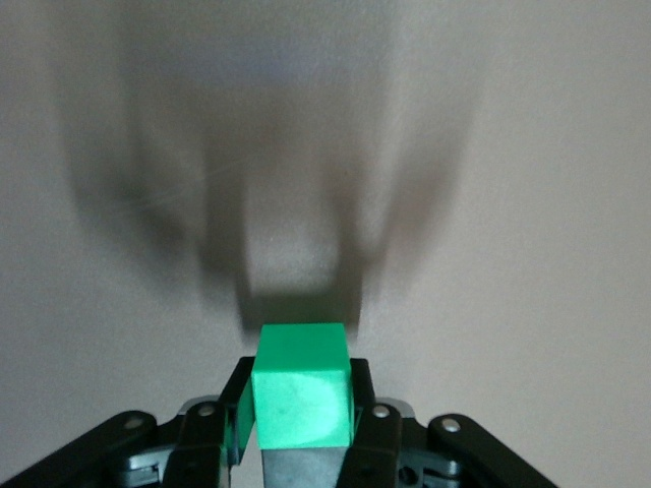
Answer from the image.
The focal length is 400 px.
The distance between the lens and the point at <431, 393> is 18.8 centimeters.
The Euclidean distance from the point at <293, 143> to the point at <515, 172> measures 8.2 centimeters.
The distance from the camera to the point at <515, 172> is 14.5 centimeters.
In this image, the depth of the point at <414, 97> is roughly 13.5 centimeters.
